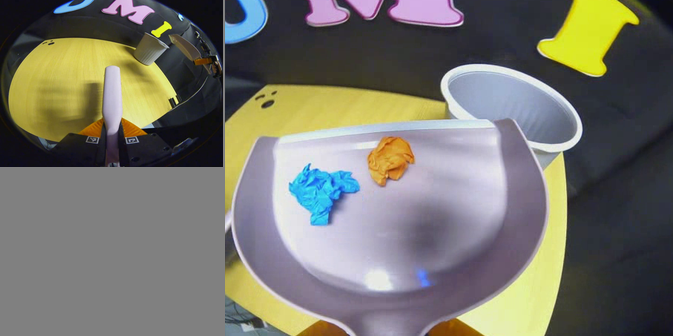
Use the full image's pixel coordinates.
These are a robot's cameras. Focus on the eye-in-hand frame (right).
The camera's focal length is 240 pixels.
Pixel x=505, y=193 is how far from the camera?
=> 6.7 inches
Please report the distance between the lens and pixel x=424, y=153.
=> 6.9 inches
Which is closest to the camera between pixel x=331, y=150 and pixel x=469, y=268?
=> pixel x=469, y=268
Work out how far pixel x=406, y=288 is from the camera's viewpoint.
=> 4.9 inches
